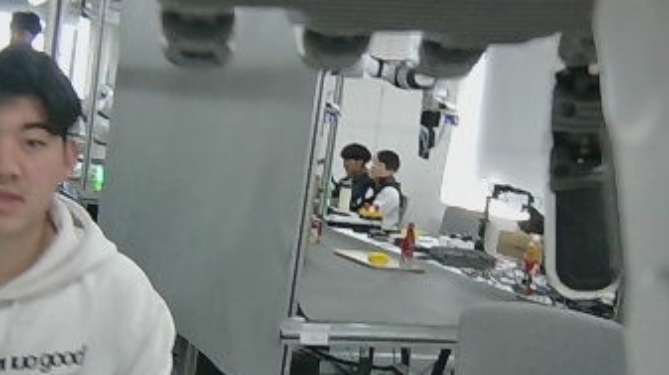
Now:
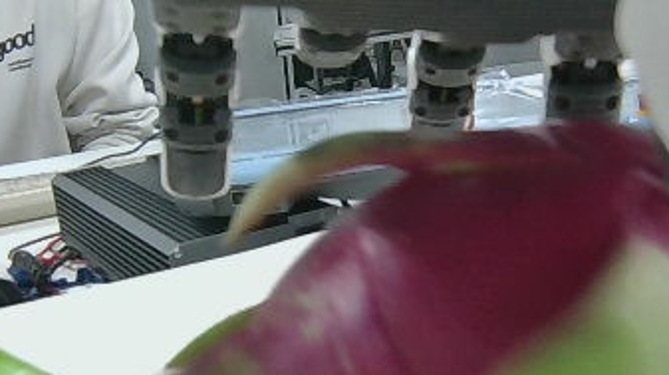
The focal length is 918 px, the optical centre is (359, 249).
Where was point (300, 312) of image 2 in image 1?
out of view
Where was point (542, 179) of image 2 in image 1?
out of view
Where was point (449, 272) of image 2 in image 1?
out of view
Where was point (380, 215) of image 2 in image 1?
out of view
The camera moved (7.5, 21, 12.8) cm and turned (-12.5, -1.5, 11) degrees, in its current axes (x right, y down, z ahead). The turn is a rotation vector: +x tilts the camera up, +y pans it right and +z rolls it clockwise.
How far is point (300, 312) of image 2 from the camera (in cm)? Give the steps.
Same point in image 1: out of view, so can't triangulate
Depth ≈ 11.7 cm
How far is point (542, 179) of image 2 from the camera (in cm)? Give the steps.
Same point in image 1: out of view, so can't triangulate
Depth ≈ 11.5 cm
